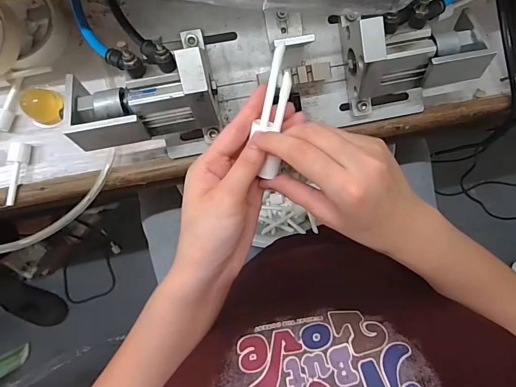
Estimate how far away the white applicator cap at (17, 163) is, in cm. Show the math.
Opposite edges: (19, 141), (12, 206)
Physical size ~ 6.6 cm
Apparent size = sqrt((19 - 12)**2 + (206 - 141)**2) = 65 px
Focal length ~ 360 px
Distance from the camera = focal length * physical size / apparent size = 360 * 6.6 / 65 = 36.6 cm
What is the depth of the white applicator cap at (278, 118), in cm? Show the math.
Opposite edges: (281, 40), (261, 178)
Physical size ~ 10.6 cm
Apparent size = sqrt((281 - 261)**2 + (178 - 40)**2) = 139 px
Distance from the camera = focal length * physical size / apparent size = 360 * 10.6 / 139 = 27.5 cm
